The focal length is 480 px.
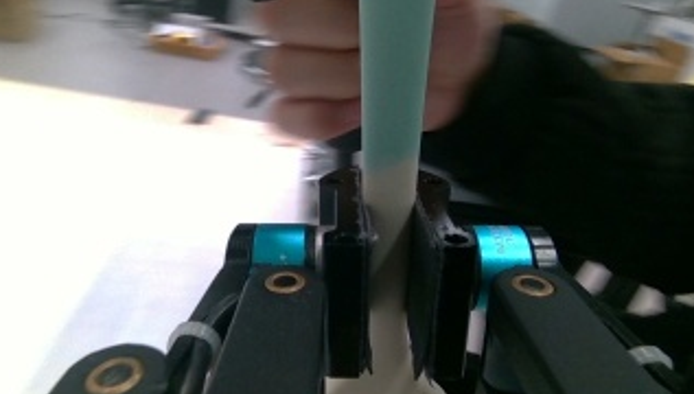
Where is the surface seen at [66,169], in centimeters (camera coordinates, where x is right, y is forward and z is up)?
(-23.5, 38.8, 2.3)

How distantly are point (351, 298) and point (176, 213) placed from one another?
31.9 cm

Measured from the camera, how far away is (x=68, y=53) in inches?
95.54

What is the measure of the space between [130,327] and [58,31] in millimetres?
3080

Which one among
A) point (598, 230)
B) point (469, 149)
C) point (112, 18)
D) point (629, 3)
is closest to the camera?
point (469, 149)

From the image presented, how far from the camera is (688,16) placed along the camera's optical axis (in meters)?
3.267

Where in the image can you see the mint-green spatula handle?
(399, 88)

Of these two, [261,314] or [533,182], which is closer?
[261,314]

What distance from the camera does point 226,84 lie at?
2.470 meters

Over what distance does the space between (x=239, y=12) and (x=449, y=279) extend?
360.3 centimetres

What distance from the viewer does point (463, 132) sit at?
234mm

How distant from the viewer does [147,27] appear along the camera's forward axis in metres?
3.090

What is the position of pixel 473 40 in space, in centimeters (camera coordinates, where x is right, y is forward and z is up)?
(5.0, 18.6, 6.2)

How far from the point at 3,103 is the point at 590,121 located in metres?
0.527

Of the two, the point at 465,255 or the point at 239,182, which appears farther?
the point at 239,182

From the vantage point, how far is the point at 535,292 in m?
0.071

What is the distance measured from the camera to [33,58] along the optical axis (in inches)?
89.42

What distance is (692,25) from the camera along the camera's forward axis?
122.88 inches
